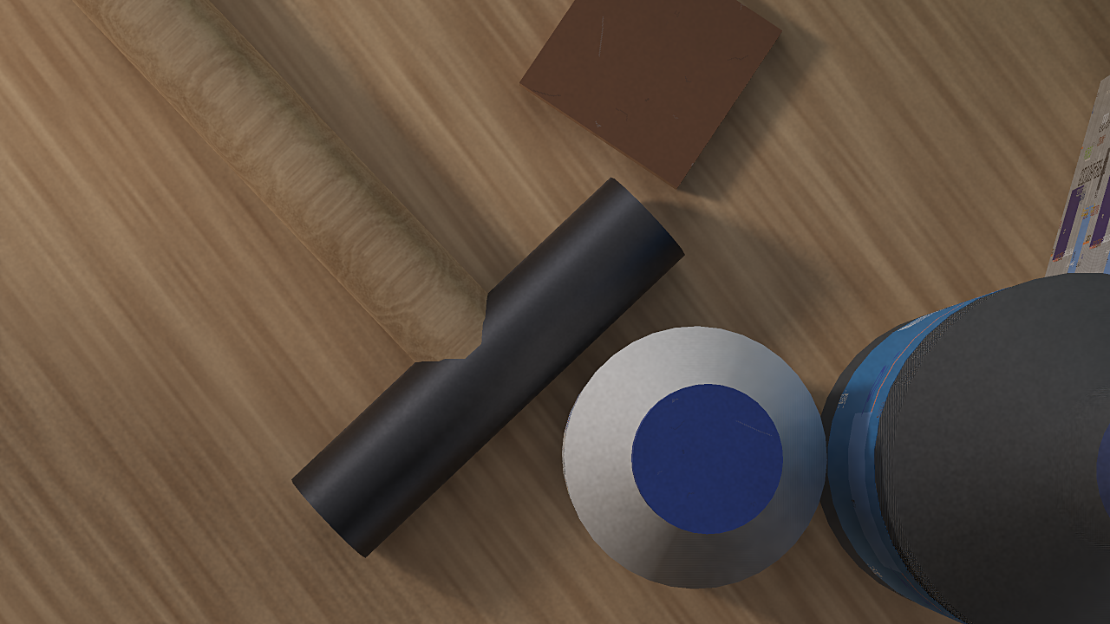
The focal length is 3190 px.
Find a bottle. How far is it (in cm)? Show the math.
Position in the image: (695, 457)
Endpoints: (603, 550), (787, 365)
Apparent size = sqrt((787 - 603)^2 + (550 - 365)^2) = 261 px
Physical size: about 5.6 cm
Distance = focal length * physical size / apparent size = 3190 * 5.6 / 261 = 68.4 cm
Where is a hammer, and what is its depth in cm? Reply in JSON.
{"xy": [394, 269], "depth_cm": 78.7}
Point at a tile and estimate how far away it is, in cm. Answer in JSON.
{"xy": [651, 74], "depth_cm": 80.8}
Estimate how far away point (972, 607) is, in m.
0.619
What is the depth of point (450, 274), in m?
0.791
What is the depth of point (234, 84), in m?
0.789
